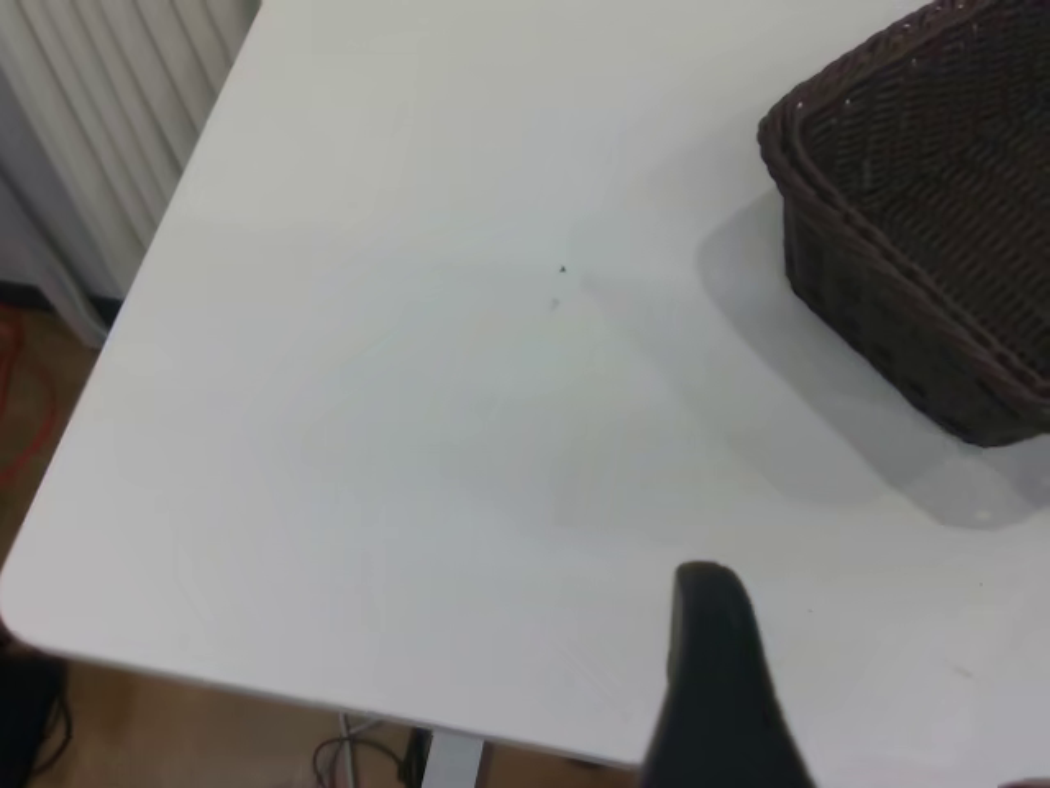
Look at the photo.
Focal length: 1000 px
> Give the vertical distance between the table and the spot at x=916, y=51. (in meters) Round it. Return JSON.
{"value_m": 0.09}
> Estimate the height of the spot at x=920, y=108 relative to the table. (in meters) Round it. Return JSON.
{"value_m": 0.05}
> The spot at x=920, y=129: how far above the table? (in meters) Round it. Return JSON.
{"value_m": 0.03}
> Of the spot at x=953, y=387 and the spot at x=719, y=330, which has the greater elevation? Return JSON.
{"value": "spot at x=953, y=387"}
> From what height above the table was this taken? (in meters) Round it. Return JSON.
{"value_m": 0.42}
